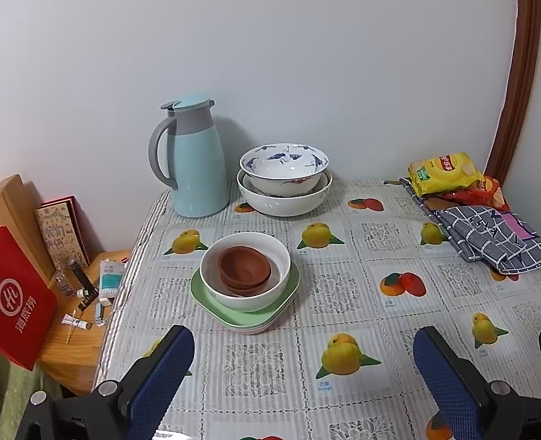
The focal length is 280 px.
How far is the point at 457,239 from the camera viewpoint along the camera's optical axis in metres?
0.47

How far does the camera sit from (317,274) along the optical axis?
1.457ft

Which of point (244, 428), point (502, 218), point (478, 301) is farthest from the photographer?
point (502, 218)

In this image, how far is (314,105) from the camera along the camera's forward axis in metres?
0.61

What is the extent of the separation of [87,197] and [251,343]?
0.64 meters

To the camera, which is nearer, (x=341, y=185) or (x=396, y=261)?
(x=396, y=261)

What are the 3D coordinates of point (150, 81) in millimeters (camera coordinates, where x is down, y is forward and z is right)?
(-314, 541, -276)

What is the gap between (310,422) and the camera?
25.6 cm

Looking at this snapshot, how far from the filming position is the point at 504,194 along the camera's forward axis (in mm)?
672

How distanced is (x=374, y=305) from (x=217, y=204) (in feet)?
1.22

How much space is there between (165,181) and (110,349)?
0.32m

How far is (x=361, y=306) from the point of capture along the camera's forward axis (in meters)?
0.39

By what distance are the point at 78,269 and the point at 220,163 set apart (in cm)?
45.7

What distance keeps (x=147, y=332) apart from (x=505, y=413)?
0.42m

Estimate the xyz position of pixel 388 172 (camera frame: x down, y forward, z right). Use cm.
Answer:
(-13.6, 71.1, 31.5)

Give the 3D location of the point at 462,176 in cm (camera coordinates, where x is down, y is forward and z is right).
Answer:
(-11.5, 54.9, 44.6)

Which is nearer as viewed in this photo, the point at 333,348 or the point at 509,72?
the point at 333,348

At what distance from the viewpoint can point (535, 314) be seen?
0.32 m

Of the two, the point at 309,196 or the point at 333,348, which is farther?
the point at 309,196

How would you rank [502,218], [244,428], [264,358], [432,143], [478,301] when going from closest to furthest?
[244,428] → [264,358] → [478,301] → [502,218] → [432,143]

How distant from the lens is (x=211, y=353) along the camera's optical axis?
33.7 cm

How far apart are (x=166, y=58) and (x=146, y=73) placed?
5.6cm

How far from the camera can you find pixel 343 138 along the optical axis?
658 mm
